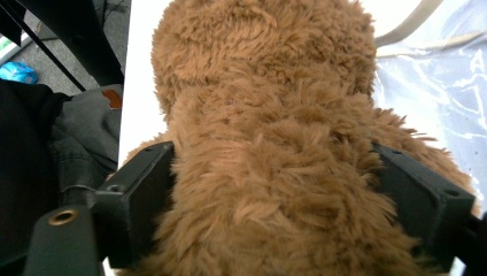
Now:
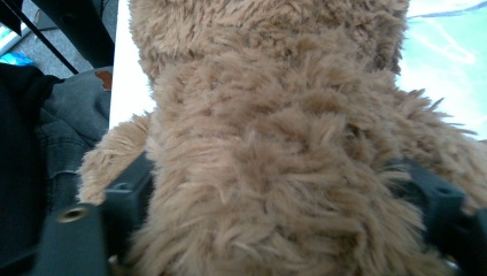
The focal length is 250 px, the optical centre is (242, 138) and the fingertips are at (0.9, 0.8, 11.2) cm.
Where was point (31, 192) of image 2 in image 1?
[45, 205]
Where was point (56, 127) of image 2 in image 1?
[67, 143]
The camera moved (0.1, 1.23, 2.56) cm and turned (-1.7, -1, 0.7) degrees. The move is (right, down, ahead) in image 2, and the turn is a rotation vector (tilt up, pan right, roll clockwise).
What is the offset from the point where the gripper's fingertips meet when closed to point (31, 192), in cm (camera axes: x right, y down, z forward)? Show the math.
In image 1: (45, 205)
Lens distortion: small
With the camera's turn undone = (45, 205) rotated by (1.7, 1, -0.7) degrees = (54, 199)
Shift in x = 54 - 31 = 23 px
Pixels from centre = 54 - 242 = -188 px
Depth = (focal length · move right - pixels from centre · move ahead) / shift = (250 · 0.1 - (-188) · 2.56) / 23 = (25 - (-481.28)) / 23 = 506.28 / 23 = 22.0 cm
Right of the camera ≈ -18.8 cm
Down from the camera ≈ 4.8 cm
From the fingertips = (right, down, depth) - fingertips = (-18.8, 4.8, 22.0) - (0.9, 0.8, 11.2) = (-19.7, 4.0, 10.8) cm
Between the fingers? no
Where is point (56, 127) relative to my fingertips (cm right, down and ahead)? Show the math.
In image 1: (67, 143)
Lens distortion: small
With the camera's turn undone = (67, 143) rotated by (1.7, 1, -0.7) degrees = (73, 138)
Shift in x = 73 - 56 = 17 px
Pixels from centre = 73 - 242 = -169 px
Depth = (focal length · move right - pixels from centre · move ahead) / shift = (250 · 0.1 - (-169) · 2.56) / 17 = (25 - (-432.64)) / 17 = 457.64 / 17 = 26.9 cm
Right of the camera ≈ -20.2 cm
Down from the camera ≈ -1.3 cm
From the fingertips = (right, down, depth) - fingertips = (-20.2, -1.3, 26.9) - (0.9, 0.8, 11.2) = (-21.1, -2.1, 15.7) cm
Between the fingers? no
